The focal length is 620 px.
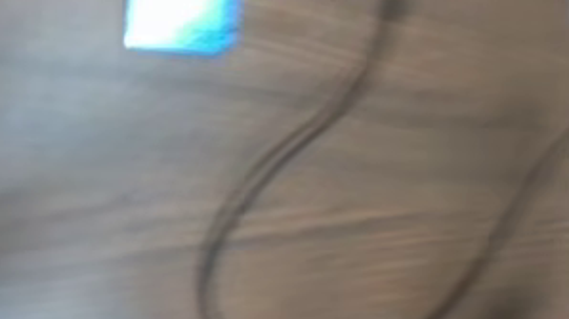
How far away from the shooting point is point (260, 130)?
0.489 m

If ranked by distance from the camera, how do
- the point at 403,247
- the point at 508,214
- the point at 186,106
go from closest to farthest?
1. the point at 186,106
2. the point at 403,247
3. the point at 508,214

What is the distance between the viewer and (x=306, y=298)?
1.706ft

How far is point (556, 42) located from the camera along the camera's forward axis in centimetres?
63.3

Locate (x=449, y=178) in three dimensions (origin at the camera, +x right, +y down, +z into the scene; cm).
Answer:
(14.9, 1.6, 58.0)

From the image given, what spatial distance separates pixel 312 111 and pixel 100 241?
7.65 inches

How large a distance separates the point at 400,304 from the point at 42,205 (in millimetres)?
317

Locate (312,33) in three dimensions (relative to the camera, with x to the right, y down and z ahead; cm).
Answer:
(2.2, -10.3, 50.4)

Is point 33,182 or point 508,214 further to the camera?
point 508,214

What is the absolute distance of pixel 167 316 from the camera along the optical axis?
466 millimetres

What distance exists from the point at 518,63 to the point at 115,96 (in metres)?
0.392

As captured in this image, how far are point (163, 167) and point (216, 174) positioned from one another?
43 mm

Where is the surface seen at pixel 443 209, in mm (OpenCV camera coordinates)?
(144, 44, 580)

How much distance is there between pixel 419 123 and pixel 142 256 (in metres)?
0.267

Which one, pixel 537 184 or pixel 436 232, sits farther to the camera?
pixel 537 184

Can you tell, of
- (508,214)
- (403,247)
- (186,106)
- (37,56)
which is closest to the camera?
(37,56)

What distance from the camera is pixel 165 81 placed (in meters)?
0.451

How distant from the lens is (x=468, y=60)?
582 millimetres

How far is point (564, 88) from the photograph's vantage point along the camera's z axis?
2.106 feet

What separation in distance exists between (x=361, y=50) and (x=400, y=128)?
0.255ft

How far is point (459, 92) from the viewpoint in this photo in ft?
1.901

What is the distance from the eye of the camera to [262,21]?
0.483 m

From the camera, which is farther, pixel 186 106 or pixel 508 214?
pixel 508 214
